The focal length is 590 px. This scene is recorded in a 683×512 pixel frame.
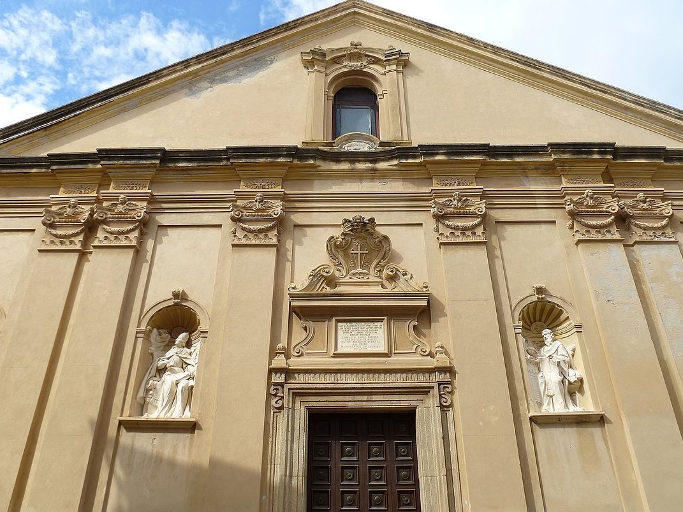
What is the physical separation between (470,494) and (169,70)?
368 inches

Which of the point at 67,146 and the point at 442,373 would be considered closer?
the point at 442,373

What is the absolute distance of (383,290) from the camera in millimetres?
9172

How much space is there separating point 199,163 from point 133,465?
16.6 ft

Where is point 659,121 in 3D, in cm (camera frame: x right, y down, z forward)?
(597, -253, 1124)

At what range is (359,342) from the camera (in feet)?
28.8

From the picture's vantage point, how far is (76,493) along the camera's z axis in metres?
7.59

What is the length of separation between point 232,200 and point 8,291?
3832mm

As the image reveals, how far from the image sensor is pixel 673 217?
33.0 ft

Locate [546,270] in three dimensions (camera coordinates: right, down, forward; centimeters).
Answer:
(325, 23, 946)

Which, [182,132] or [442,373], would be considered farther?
[182,132]

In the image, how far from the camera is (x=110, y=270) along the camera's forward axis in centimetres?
931

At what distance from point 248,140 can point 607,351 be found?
7.03m

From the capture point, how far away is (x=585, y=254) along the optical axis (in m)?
9.45

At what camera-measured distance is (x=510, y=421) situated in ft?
26.3

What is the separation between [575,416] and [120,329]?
6622 mm

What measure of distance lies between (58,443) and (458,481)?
17.4 ft

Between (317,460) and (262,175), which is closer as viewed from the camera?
(317,460)

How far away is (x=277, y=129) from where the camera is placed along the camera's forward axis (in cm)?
1117

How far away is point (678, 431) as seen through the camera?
7.93 metres

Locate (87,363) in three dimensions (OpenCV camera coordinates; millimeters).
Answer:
(-3650, 1540, 8506)
